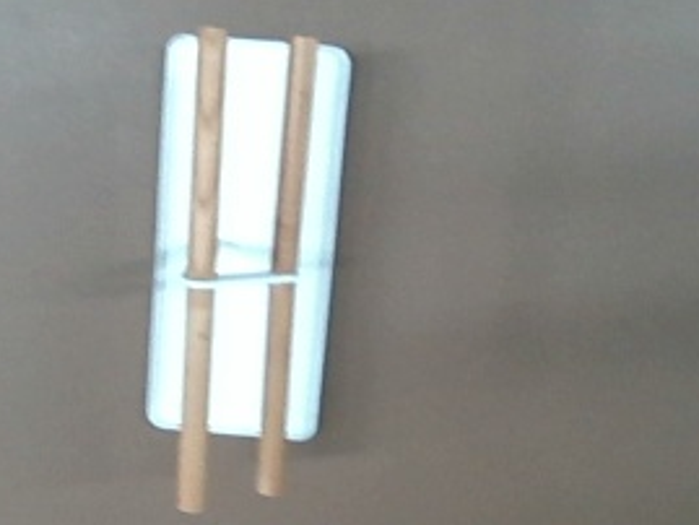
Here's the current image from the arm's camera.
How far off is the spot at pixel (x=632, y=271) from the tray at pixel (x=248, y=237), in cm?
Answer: It's about 23.8 centimetres.
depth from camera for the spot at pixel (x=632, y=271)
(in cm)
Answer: Approximately 63.1 centimetres.
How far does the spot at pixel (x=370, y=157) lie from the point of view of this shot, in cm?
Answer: I'd say 61.1 centimetres.
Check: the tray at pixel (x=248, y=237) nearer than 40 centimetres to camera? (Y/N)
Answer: N
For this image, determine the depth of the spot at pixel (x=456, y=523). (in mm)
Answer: That's 653 millimetres.
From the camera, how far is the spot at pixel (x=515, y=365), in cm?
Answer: About 63.7 centimetres from the camera.
